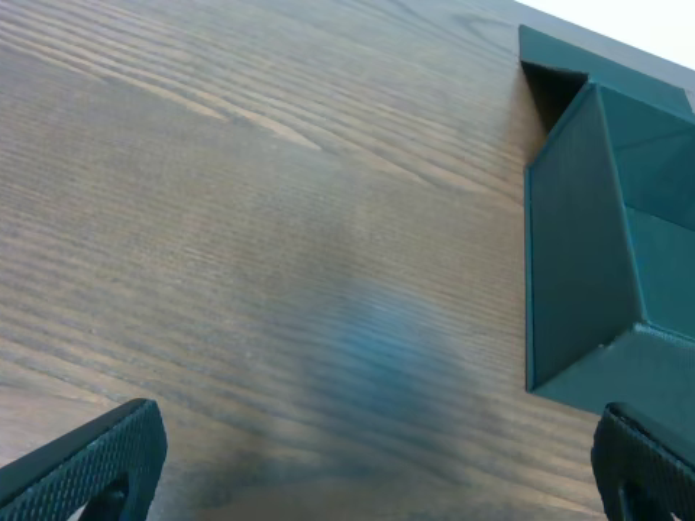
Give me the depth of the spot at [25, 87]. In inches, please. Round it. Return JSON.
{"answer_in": 11}
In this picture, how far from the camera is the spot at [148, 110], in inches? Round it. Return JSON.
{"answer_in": 11}
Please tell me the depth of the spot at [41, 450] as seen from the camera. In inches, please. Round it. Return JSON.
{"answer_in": 3}
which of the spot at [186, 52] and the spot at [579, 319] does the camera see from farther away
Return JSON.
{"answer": "spot at [186, 52]"}
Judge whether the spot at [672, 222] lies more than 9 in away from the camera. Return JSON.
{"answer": true}
